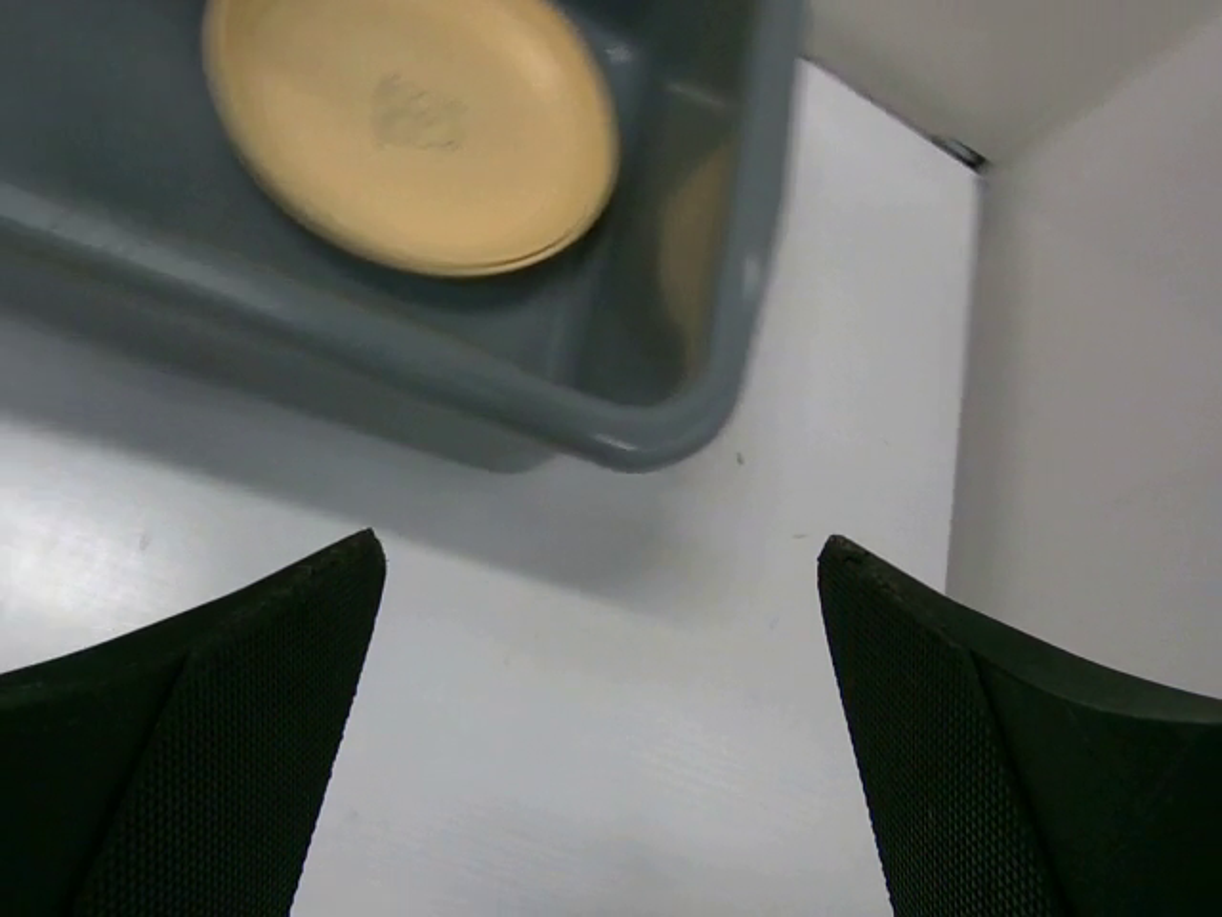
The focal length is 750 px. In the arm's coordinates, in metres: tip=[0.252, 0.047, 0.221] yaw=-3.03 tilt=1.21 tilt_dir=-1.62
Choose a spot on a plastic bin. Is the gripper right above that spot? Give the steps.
Plastic bin: at (604, 354)
Spot straight below the gripper: (427, 627)
Offset right in the picture ≈ 0.071 m
Offset up in the picture ≈ 0.135 m
Picture right, in the arm's axes = (cos(yaw), sin(yaw)) = (cos(-3.03), sin(-3.03)) = (-0.994, -0.111)
Picture up, in the arm's axes = (-sin(yaw), cos(yaw)) = (0.111, -0.994)
Move = offset right * picture right + offset up * picture up = 0.071 * (-0.994, -0.111) + 0.135 * (0.111, -0.994) = (-0.056, -0.142) m
Target = tip + move = (0.252, 0.047) + (-0.056, -0.142) = (0.196, -0.095) m
Length of the move = sqrt((-0.056)^2 + (-0.142)^2) = 0.153 m
Lined up (within 0.02 m)? 0.153 >= 0.02, so no
